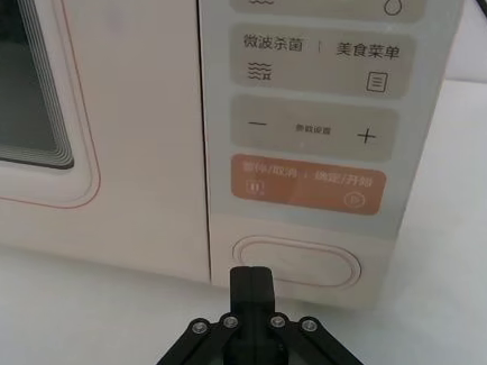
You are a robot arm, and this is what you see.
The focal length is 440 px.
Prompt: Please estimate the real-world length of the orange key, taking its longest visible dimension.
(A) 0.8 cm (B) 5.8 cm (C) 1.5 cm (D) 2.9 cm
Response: B

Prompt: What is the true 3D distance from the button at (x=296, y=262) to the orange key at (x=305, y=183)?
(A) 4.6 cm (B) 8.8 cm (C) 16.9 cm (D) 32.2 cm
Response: A

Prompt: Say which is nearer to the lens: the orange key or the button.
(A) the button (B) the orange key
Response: B

